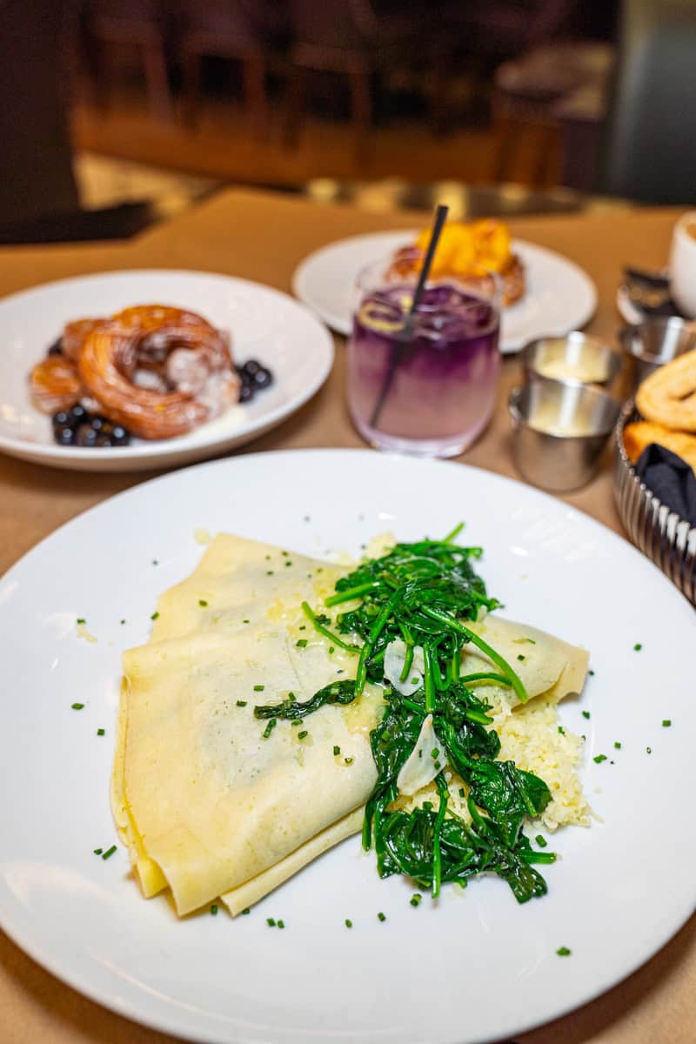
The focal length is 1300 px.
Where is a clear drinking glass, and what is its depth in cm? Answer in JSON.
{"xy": [423, 361], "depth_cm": 66.2}
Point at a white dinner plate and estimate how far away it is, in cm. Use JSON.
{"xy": [519, 320], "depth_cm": 80.2}
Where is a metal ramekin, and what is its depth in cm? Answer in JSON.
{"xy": [550, 437], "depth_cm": 64.1}
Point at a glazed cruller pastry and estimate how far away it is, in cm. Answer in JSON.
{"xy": [140, 376], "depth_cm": 70.8}
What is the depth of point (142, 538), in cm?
59.7
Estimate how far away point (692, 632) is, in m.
0.541
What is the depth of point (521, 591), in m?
0.586
